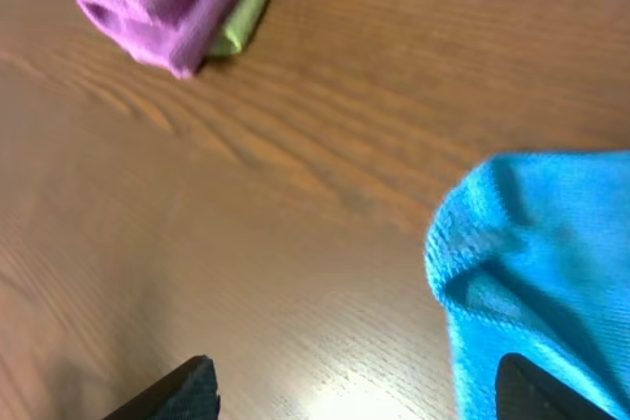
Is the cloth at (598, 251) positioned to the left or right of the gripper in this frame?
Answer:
right
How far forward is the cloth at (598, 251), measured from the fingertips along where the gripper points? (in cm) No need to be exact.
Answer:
9 centimeters
